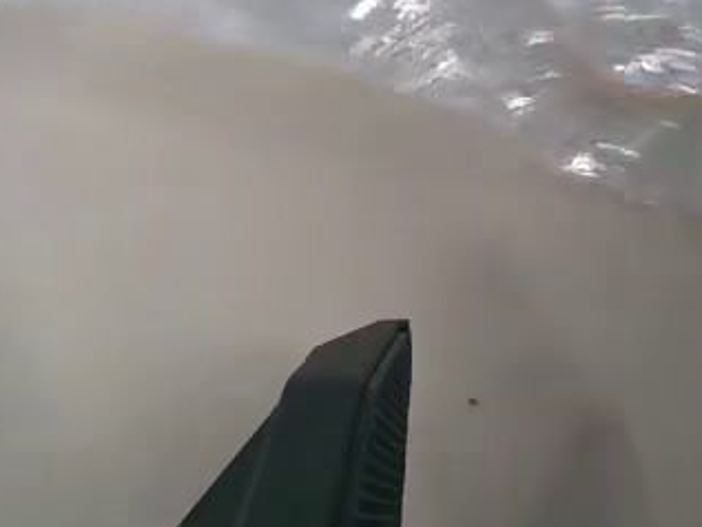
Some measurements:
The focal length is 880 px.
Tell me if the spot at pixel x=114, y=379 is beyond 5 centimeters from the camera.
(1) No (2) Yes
2
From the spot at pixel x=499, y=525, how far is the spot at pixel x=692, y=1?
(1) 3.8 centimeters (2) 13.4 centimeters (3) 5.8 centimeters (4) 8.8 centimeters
4
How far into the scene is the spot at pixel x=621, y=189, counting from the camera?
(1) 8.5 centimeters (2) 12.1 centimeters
2
